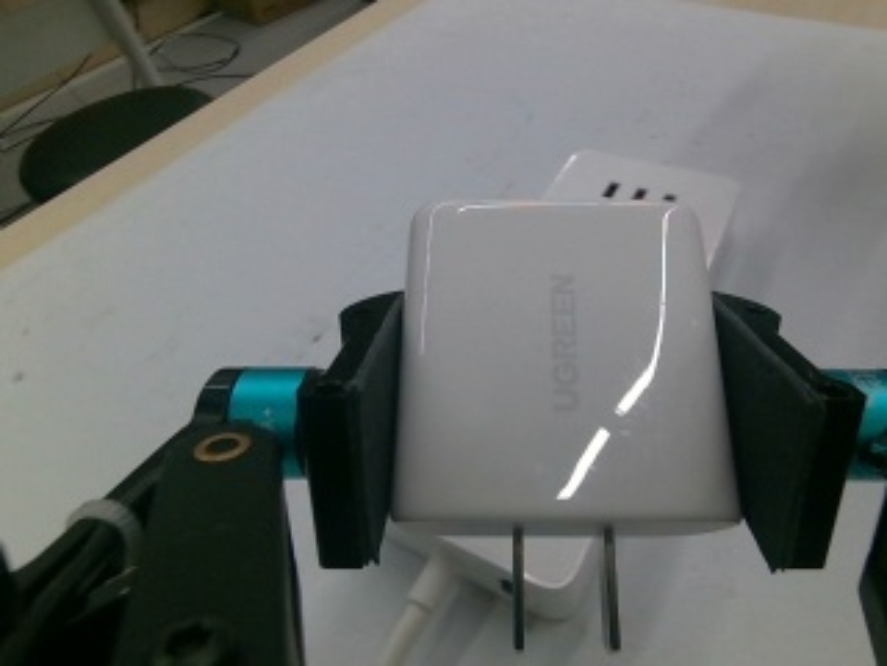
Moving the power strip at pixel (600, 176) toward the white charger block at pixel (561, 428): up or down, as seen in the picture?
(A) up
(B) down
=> (B)
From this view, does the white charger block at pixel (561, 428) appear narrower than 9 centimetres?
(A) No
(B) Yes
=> (B)
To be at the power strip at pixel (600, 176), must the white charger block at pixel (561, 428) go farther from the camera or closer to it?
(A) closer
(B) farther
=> (B)
